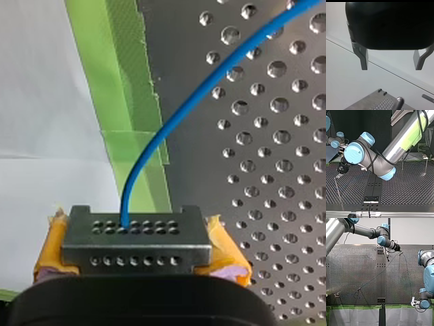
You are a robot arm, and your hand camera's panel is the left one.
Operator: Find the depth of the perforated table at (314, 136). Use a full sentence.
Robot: From the look of it, the perforated table at (314, 136) is 228 millimetres from the camera.
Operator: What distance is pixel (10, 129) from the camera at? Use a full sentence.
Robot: Pixel (10, 129) sits 304 millimetres from the camera.
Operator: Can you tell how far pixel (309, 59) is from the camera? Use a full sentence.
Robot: The camera is separated from pixel (309, 59) by 204 millimetres.
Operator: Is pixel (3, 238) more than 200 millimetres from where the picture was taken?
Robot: Yep.
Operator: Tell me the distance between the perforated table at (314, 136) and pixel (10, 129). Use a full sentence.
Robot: A straight line from the perforated table at (314, 136) to pixel (10, 129) would be 211 millimetres long.
